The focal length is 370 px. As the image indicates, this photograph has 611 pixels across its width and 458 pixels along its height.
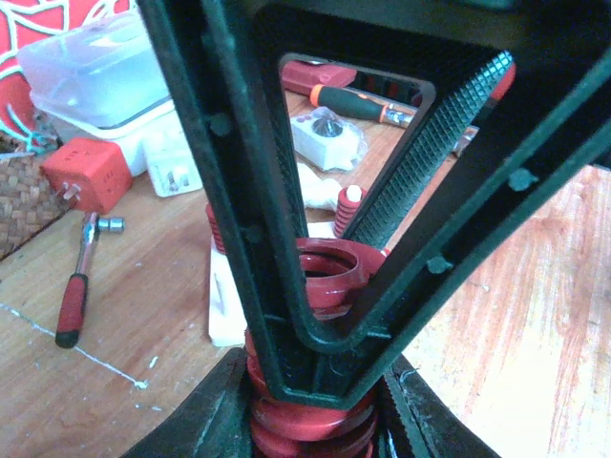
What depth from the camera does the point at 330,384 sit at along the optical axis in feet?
0.21

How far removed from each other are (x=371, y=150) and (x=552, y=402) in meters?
0.36

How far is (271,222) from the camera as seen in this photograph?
4.7 centimetres

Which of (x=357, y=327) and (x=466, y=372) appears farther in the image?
(x=466, y=372)

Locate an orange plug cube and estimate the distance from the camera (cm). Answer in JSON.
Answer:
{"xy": [86, 176], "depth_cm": 38.1}

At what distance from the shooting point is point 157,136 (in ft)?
1.42

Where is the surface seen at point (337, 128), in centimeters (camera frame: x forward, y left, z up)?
(46.3, -3.2, 13.1)

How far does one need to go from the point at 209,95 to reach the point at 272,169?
11 millimetres

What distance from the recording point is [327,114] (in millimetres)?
467

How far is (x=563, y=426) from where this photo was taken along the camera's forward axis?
0.901ft

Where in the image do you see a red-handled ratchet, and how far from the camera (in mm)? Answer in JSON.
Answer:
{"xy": [73, 292], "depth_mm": 325}

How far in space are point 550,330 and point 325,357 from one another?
0.35 meters

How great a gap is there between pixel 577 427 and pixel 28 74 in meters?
0.64

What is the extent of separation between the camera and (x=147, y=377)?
0.29 m

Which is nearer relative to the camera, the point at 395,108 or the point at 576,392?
the point at 576,392

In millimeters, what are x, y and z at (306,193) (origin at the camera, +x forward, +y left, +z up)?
(408, 6, 44)

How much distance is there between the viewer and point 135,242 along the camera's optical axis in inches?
15.44

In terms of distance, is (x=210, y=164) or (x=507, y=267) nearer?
(x=210, y=164)

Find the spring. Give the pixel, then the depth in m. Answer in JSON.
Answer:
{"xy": [306, 425], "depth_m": 0.071}

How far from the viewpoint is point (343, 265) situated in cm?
8.2
